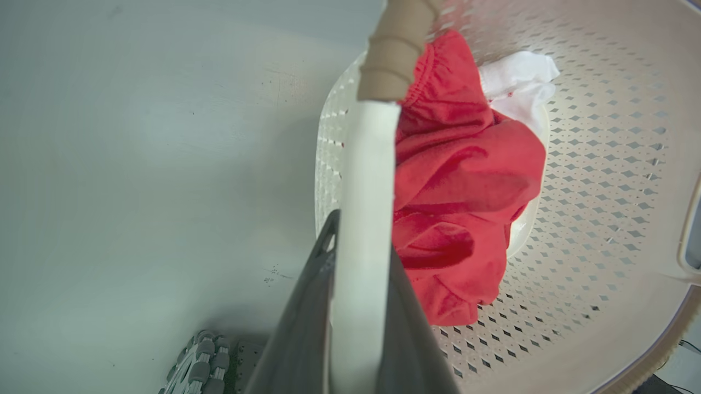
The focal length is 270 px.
the camera and the point at (473, 162) more than 28 cm apart? nope
